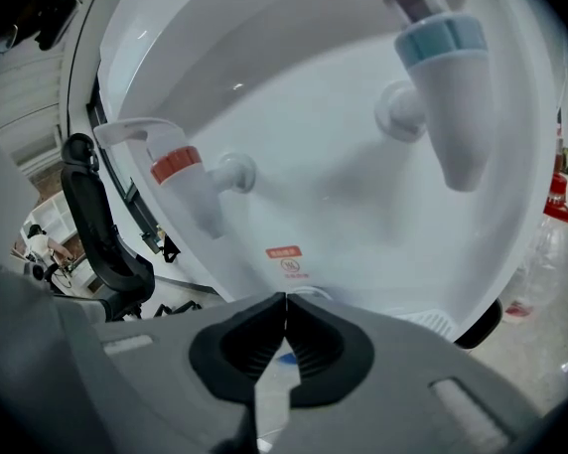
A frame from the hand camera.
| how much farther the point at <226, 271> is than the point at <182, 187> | 94 mm |
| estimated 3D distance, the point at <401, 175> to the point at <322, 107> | 57 mm |
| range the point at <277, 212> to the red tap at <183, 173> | 69 mm |
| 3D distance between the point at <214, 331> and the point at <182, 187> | 64 mm |
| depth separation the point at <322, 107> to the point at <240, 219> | 63 mm |
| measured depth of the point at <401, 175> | 69 mm |
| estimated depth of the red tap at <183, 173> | 57 mm |
